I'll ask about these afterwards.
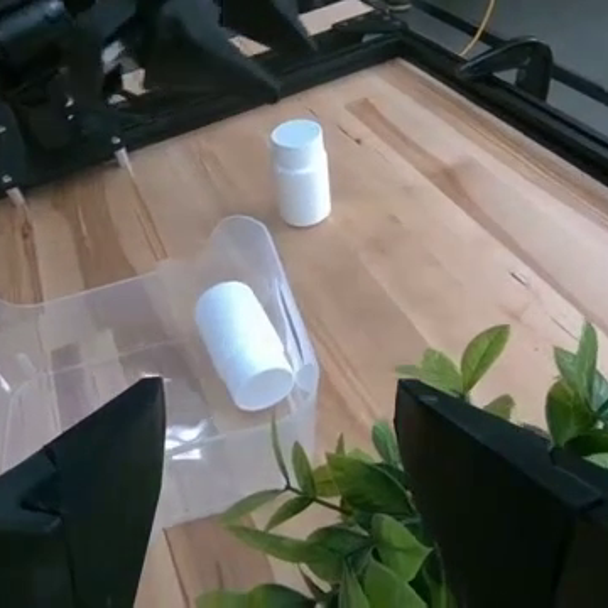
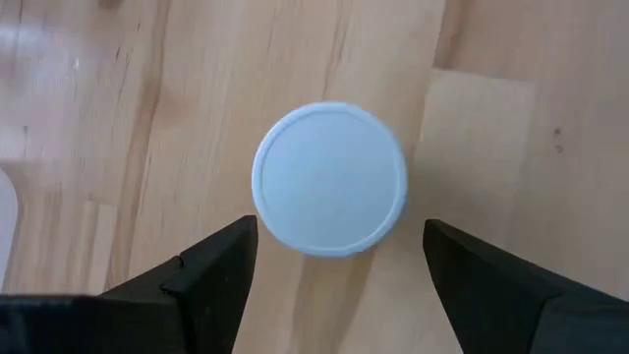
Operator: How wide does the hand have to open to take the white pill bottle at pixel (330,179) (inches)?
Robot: 1.5 inches
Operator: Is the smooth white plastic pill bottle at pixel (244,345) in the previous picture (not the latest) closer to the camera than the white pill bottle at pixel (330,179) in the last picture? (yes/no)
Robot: no
